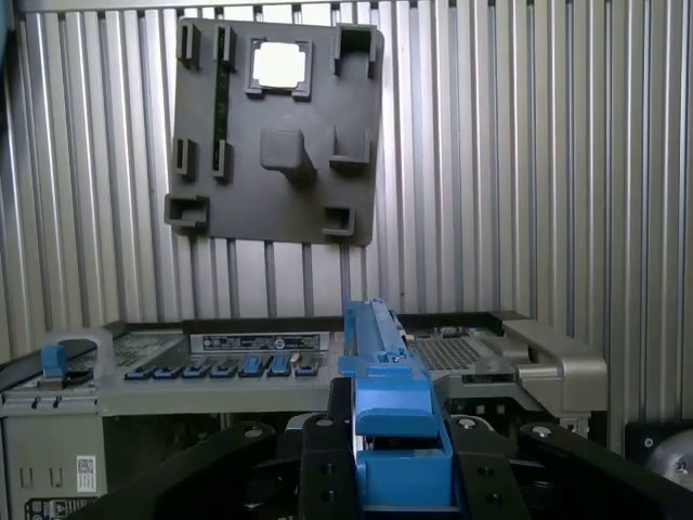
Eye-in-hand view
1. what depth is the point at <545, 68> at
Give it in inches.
17.3 inches
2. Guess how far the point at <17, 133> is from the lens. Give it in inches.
17.3 inches
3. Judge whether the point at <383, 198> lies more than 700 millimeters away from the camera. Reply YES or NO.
NO
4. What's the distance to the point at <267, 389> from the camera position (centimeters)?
28.3 centimeters
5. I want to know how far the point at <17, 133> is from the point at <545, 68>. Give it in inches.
21.7 inches
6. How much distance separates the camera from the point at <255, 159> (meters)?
0.434 meters
